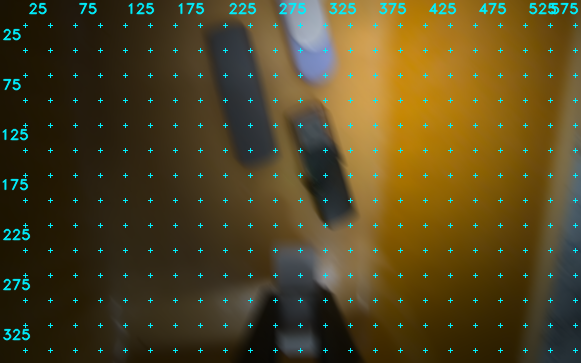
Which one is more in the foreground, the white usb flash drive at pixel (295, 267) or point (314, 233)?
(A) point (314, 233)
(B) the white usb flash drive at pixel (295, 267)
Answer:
(B)
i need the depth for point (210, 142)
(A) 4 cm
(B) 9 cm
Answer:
(B)
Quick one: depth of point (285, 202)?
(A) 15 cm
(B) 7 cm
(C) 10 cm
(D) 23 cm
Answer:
(C)
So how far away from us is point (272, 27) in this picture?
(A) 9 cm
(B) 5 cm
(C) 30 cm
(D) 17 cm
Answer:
(A)
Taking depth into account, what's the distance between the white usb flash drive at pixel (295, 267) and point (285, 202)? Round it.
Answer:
3 cm
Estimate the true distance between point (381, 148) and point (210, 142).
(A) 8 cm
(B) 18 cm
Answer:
(A)
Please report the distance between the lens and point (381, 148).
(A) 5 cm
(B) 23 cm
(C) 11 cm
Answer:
(C)
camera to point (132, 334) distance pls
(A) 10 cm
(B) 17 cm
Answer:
(A)
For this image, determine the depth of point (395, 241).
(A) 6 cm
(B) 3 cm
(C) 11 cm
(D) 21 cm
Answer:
(C)
